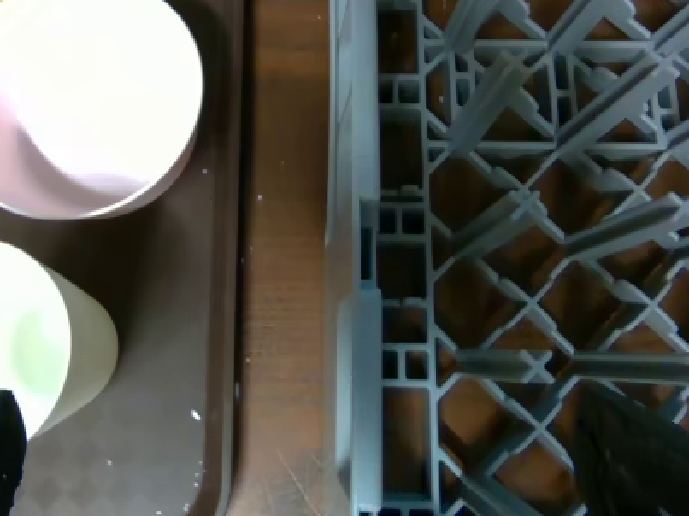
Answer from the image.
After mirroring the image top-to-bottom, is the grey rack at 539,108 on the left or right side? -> Right.
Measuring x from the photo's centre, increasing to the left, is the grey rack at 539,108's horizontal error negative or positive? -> Negative.
